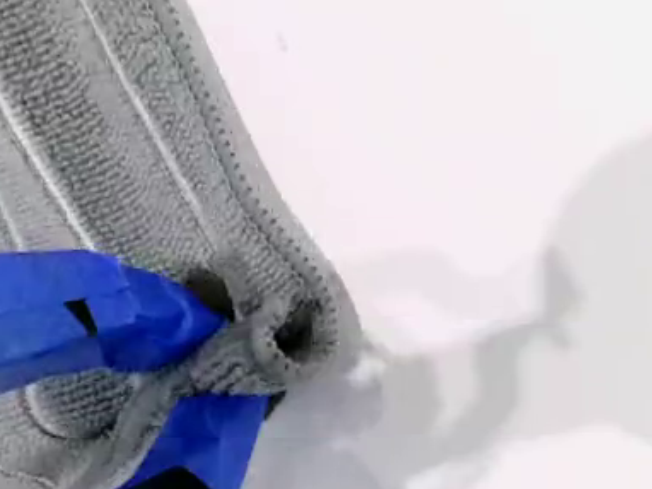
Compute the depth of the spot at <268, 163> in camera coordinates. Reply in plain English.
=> Somewhere near 15.2 centimeters.
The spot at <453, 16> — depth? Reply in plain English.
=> About 13.8 centimeters from the camera.
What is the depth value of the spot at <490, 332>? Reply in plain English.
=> It's 14.4 centimeters away.
